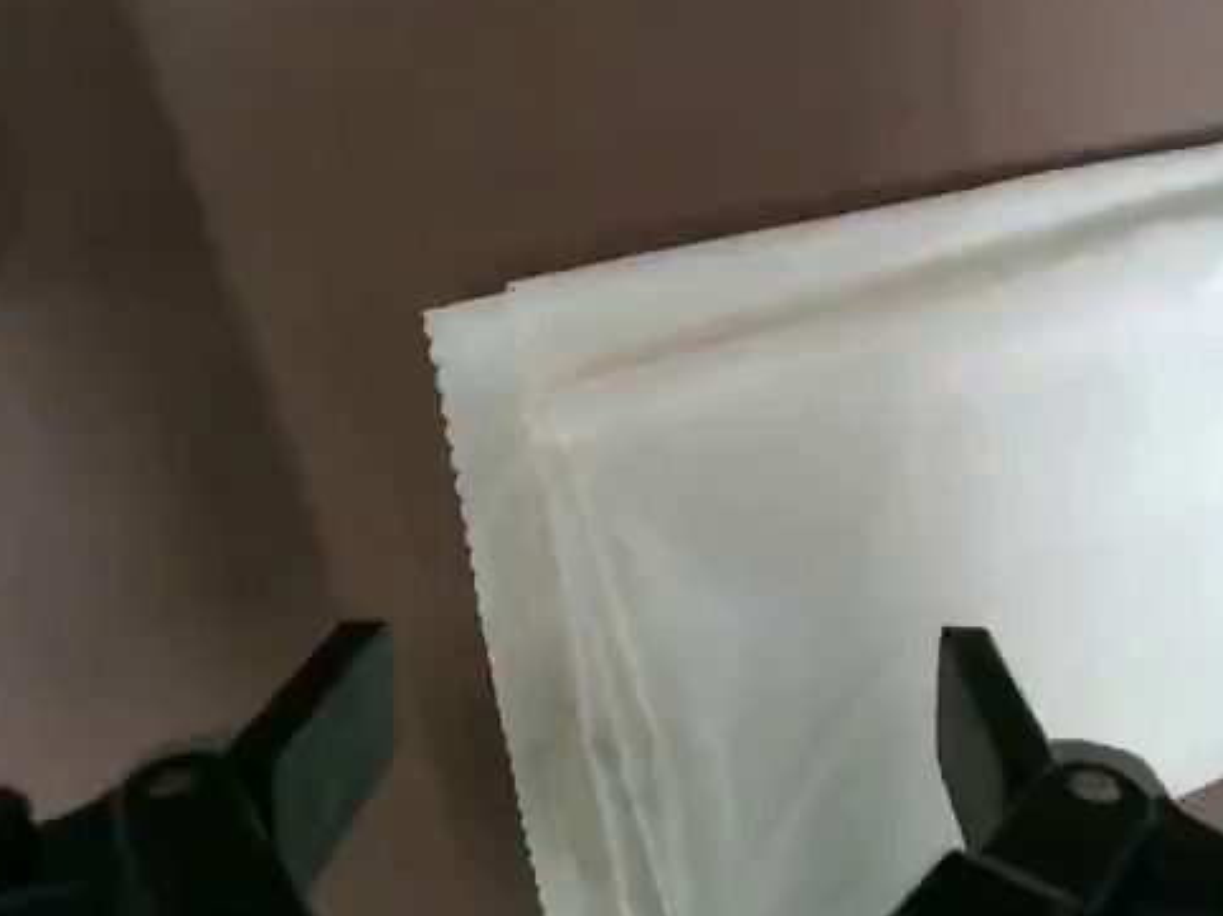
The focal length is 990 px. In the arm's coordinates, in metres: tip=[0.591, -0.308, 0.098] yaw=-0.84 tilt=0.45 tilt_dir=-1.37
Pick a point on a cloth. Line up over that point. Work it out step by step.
Cloth: at (1000, 463)
Going straight down, the gripper lands at: (550, 424)
Error right in the image: about 0.126 m
Error up in the image: about -0.033 m
Image right, in the arm's axes = (cos(yaw), sin(yaw)) = (cos(-0.84), sin(-0.84)) = (0.667, -0.745)
Image up, in the arm's axes = (-sin(yaw), cos(yaw)) = (0.745, 0.667)
Move = error right * image right + error up * image up = 0.126 * (0.667, -0.745) + (-0.033) * (0.745, 0.667) = (0.059, -0.116) m
Target = tip + move = (0.591, -0.308) + (0.059, -0.116) = (0.650, -0.424) m
Length of the move = sqrt(0.059^2 + (-0.116)^2) = 0.130 m
Lined up before moving (within 0.02 m)? 0.130 >= 0.02, so no
